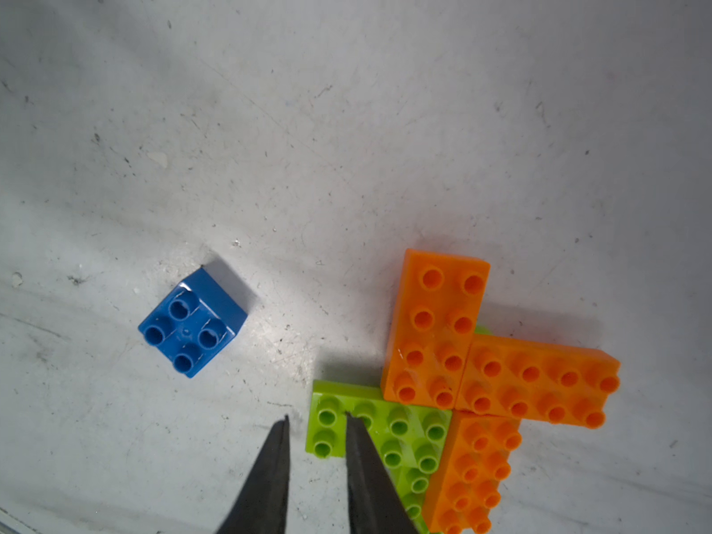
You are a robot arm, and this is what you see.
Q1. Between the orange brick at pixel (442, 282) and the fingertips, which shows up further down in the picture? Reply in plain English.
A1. The fingertips are further down in the picture.

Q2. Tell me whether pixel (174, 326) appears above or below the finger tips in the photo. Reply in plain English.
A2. Pixel (174, 326) appears above the finger tips in the photo.

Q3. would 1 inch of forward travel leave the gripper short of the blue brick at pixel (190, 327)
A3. yes

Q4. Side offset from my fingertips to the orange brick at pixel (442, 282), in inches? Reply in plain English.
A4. To be in line with the orange brick at pixel (442, 282), the fingertips should slide 1.8 inches to the right.

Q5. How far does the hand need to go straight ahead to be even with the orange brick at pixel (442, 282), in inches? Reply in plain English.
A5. The fingertips would draw level with the orange brick at pixel (442, 282) after a forward move of 1.6 inches.

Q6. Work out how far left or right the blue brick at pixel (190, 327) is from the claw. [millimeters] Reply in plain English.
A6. Relative to the jaws, the side-to-side position of the blue brick at pixel (190, 327) is 57 millimeters to the left.

